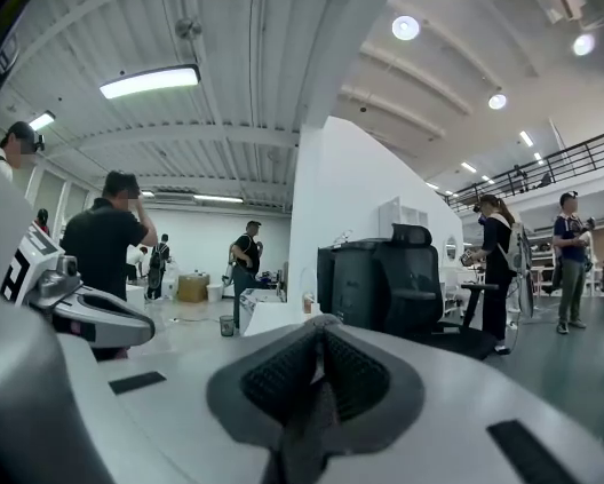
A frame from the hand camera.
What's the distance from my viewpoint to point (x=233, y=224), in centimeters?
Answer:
489.1 centimeters.
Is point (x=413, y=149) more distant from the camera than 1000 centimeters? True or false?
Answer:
False.
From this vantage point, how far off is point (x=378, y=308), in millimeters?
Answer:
1075 millimeters.
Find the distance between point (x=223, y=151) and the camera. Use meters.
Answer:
2.680 meters.
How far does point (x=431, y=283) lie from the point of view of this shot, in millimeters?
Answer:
976 millimeters.
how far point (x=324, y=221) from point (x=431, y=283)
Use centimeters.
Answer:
167.2 centimeters.
